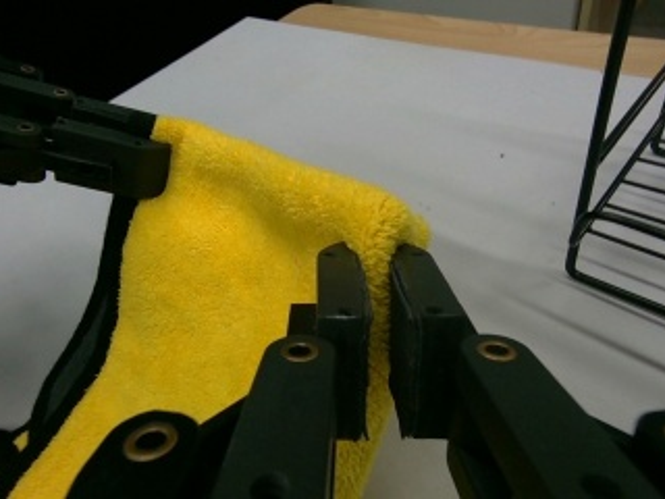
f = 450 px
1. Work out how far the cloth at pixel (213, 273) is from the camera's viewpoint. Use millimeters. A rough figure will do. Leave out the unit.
162
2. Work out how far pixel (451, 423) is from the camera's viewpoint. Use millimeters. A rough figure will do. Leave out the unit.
74
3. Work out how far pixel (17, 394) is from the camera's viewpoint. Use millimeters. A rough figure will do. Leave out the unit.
238
